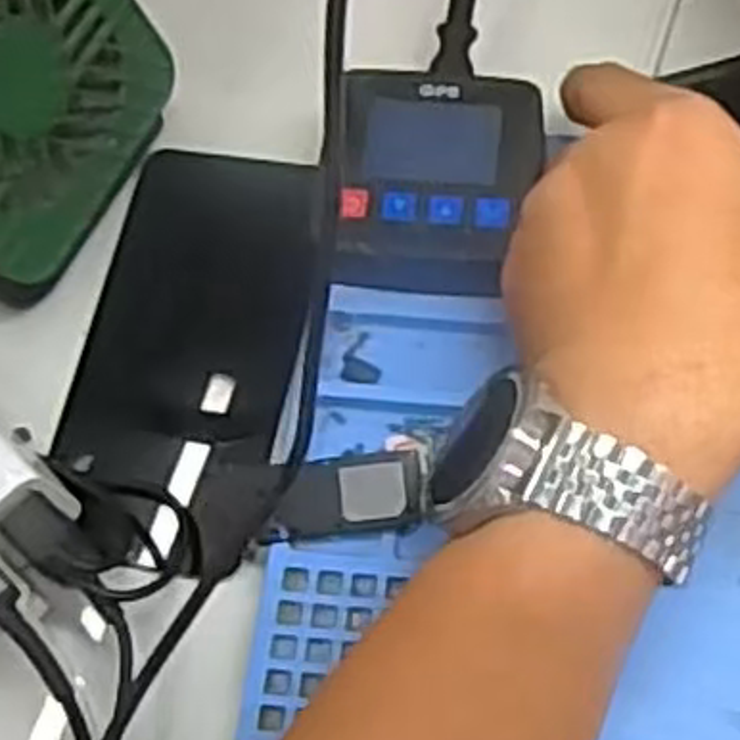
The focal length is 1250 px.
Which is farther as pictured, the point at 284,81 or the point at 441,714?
the point at 284,81

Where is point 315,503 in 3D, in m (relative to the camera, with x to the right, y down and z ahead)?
(-0.016, 0.040, 0.378)

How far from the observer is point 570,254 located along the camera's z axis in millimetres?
336

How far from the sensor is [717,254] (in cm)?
31.3

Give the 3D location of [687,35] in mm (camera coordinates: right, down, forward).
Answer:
(117, -122, 462)

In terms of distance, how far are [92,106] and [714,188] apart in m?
0.21

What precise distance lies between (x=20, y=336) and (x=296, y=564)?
12.9 cm

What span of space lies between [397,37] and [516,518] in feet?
0.82

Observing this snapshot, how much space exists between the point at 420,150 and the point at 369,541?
12.6 cm

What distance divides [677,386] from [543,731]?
89 millimetres

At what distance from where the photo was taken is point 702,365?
0.30m

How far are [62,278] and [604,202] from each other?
198 mm

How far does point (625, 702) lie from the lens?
347 millimetres

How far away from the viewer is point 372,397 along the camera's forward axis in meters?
0.40

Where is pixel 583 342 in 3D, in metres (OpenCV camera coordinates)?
(0.055, -0.007, 0.317)

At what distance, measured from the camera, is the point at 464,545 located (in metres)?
0.30

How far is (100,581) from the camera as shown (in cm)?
38.2

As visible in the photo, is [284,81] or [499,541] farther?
[284,81]

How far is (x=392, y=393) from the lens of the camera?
1.310 ft

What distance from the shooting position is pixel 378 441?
1.306 feet
